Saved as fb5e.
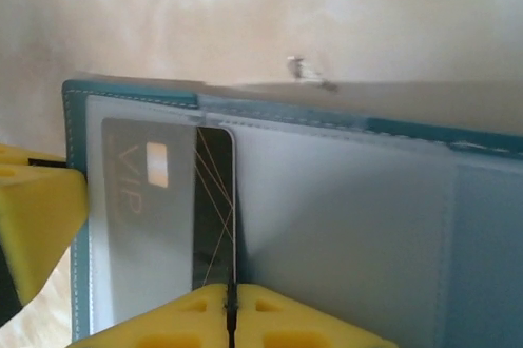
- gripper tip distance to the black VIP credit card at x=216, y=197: 2.6 cm.
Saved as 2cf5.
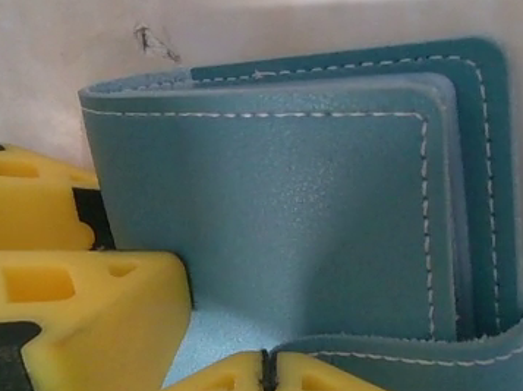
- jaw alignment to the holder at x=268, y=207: 0.1 cm left, 2.6 cm up.
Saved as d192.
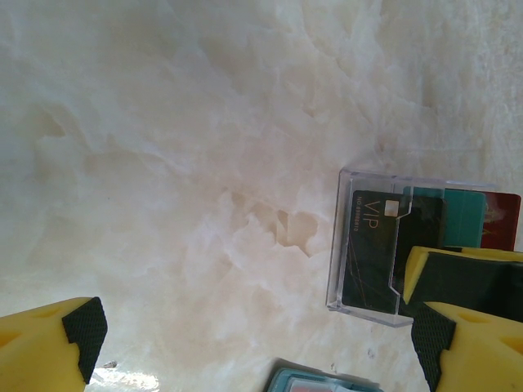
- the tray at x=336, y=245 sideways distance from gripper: 5.9 cm right.
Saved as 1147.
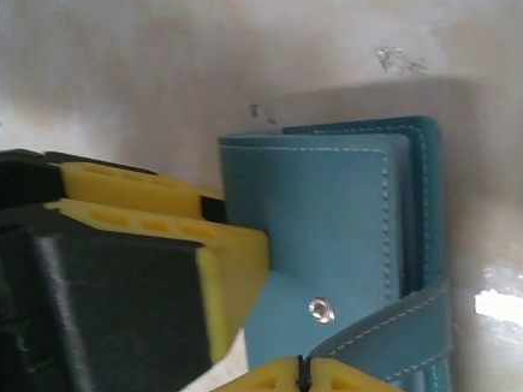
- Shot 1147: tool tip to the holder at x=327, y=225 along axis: 5.0 cm.
